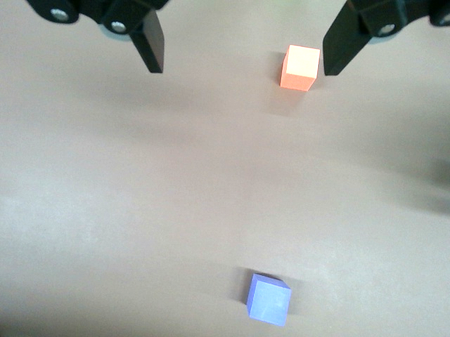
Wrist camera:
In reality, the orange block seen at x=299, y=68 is 6.8cm wide.
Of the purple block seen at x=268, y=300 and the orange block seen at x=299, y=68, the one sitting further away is the orange block.
